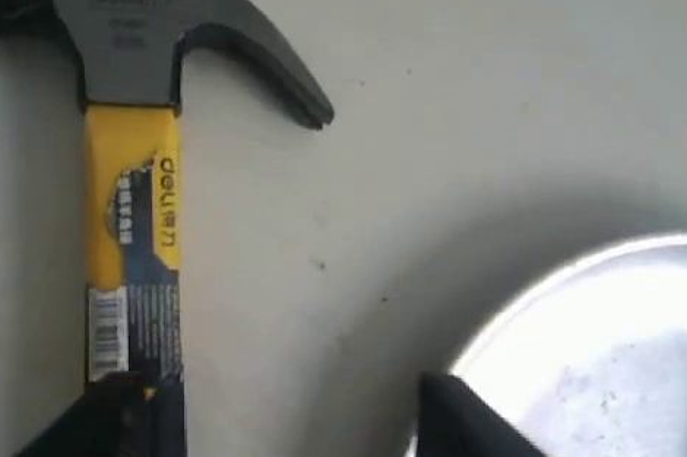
Compute the distance between the fingertips and the hammer at (126, 16). Roughly is fine. Don't use digits. eleven centimetres
My fingers vs the plate at (616, 361): how far apart, left to right? Roughly is fine. Don't use digits. ten centimetres to the right
How deep is the plate at (616, 361) relative to the fingertips, in the gripper's pointing direction? Roughly is fine. Don't use digits. nine centimetres
